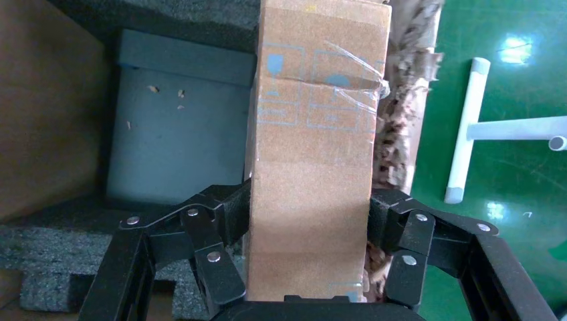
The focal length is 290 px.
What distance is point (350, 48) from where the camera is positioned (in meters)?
0.12

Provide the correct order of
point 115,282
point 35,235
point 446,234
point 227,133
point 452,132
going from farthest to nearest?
point 452,132, point 227,133, point 35,235, point 446,234, point 115,282

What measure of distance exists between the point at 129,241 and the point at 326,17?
0.11m

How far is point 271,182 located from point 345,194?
3.1cm

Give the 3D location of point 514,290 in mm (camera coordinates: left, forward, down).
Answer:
(-61, 76, 34)

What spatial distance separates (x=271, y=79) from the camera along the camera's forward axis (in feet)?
0.38

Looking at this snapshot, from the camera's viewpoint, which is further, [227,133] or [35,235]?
[227,133]

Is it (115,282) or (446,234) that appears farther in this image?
(446,234)

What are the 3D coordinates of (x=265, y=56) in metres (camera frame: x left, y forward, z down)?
(0.008, 0.114, -0.042)

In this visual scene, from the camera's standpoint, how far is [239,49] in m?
0.34

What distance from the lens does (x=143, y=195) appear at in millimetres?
375

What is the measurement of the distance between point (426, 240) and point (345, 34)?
0.08 metres

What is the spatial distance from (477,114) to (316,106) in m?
1.26

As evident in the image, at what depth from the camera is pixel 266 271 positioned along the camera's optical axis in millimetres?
119

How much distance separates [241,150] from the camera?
383 mm

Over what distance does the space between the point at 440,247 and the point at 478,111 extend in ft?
4.11

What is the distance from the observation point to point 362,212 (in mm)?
122

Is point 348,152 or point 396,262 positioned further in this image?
point 348,152

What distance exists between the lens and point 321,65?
4.56 inches

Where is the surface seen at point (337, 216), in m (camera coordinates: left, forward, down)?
(-0.022, 0.121, 0.022)

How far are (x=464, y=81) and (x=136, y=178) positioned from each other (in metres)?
1.19

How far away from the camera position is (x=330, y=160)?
0.391 ft

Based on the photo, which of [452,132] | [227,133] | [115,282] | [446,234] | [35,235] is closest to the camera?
[115,282]
